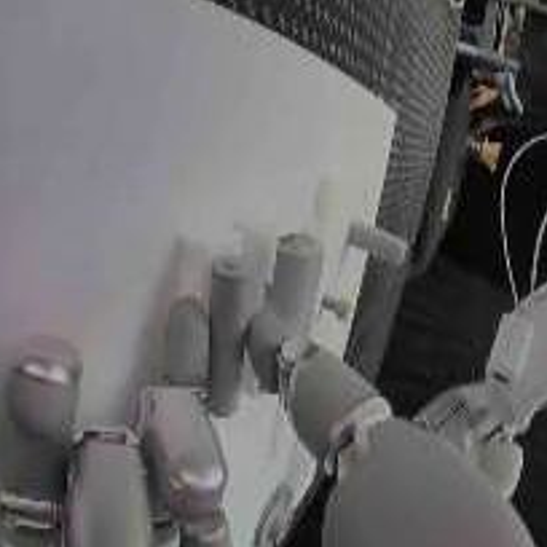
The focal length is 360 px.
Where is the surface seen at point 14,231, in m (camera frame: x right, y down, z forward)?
(-0.063, -0.013, 0.077)

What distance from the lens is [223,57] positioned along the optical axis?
13.1cm

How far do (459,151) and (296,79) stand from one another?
1480 mm

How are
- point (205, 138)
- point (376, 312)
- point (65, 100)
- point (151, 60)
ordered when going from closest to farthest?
point (65, 100) → point (151, 60) → point (205, 138) → point (376, 312)

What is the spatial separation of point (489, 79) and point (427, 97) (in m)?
0.959

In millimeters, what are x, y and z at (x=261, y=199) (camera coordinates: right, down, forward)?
(-5, -28, 173)

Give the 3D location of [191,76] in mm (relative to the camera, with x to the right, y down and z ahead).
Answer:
(-26, -55, 120)

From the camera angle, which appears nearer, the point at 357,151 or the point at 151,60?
the point at 151,60

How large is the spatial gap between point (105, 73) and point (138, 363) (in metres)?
0.079

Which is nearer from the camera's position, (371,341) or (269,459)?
(269,459)

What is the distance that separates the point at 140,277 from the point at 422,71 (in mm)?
407

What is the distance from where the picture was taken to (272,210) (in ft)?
0.601

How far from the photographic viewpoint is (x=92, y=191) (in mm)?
96

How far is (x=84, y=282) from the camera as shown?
0.099m

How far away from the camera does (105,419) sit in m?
0.114

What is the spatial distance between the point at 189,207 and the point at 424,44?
1.256 feet

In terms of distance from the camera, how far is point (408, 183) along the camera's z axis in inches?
19.21

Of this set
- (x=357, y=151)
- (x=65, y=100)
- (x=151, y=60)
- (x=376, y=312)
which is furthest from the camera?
(x=376, y=312)

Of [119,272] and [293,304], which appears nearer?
[119,272]

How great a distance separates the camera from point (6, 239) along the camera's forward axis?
7.5 cm

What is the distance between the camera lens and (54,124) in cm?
8.2

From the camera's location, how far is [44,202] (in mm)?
83

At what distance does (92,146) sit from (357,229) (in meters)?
0.212
